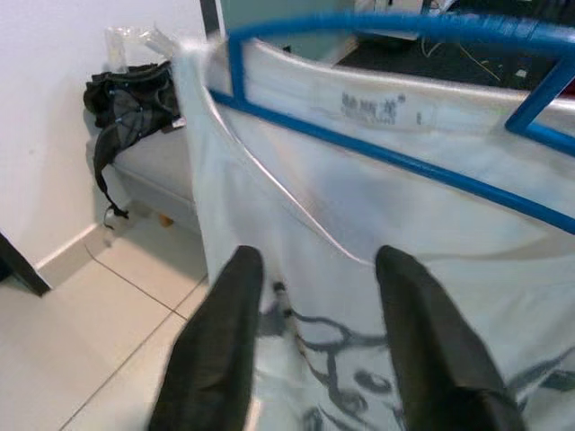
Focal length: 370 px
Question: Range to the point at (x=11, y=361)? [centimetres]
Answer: ~85.7 centimetres.

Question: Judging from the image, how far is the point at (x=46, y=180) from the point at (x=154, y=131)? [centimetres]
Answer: ~28.9 centimetres.

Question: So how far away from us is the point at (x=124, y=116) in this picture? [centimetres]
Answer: ~85.0 centimetres.

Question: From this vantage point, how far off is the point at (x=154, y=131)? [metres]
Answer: ~0.898 metres.

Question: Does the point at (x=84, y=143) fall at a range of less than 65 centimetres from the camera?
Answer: No.

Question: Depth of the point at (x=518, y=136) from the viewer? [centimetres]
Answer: ~14.2 centimetres.

